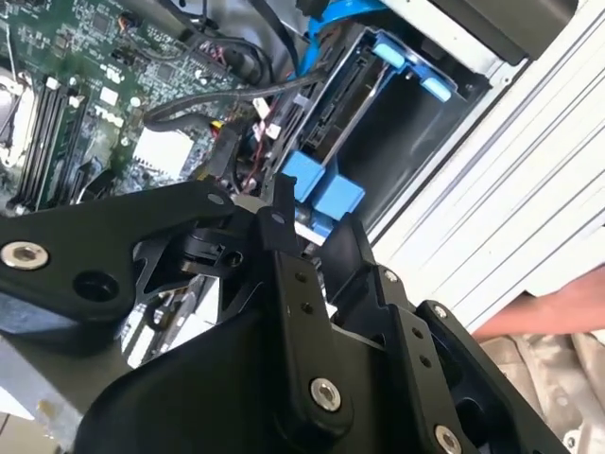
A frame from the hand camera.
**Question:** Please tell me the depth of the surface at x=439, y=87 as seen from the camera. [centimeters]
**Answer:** About 18.8 centimeters.

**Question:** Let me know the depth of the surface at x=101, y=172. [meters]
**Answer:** About 0.363 meters.

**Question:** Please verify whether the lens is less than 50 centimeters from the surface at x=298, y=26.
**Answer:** Yes.

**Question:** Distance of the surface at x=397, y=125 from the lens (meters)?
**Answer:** About 0.275 meters.

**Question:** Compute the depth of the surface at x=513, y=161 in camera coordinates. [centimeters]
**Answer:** About 36.8 centimeters.

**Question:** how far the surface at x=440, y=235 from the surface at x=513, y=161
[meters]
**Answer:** About 0.105 meters.

